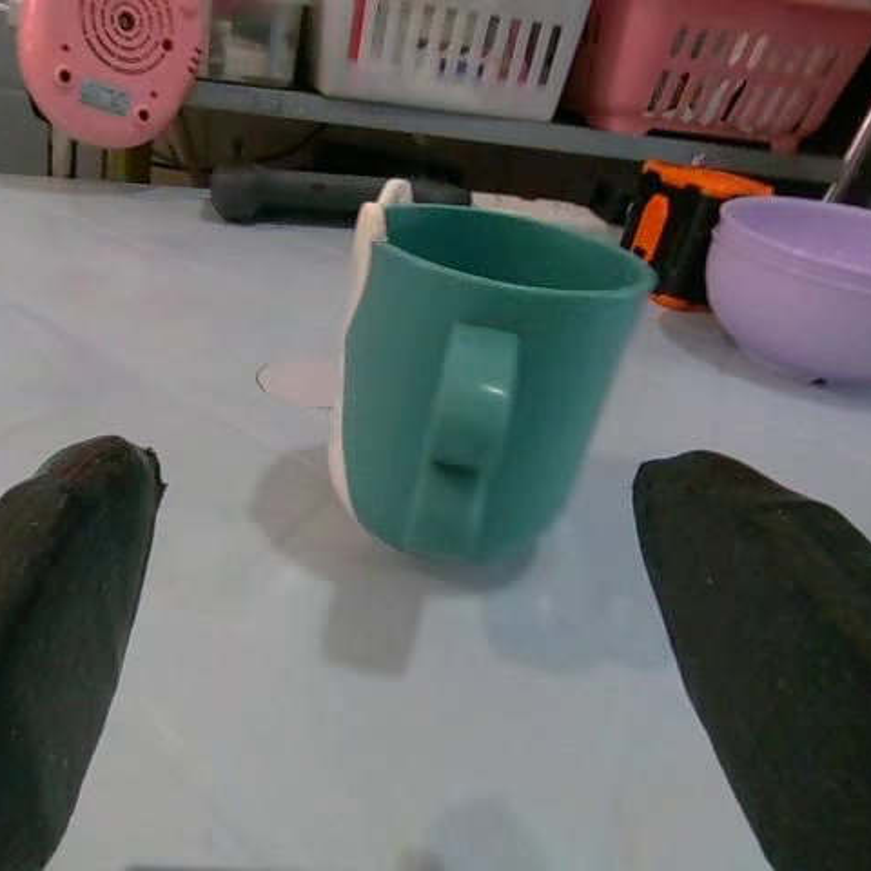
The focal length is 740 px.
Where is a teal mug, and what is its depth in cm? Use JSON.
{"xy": [492, 325], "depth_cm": 17.9}
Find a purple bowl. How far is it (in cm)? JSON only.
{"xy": [813, 325], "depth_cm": 39.0}
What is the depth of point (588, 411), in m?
0.20
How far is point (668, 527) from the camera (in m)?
0.09
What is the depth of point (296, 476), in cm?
26.7
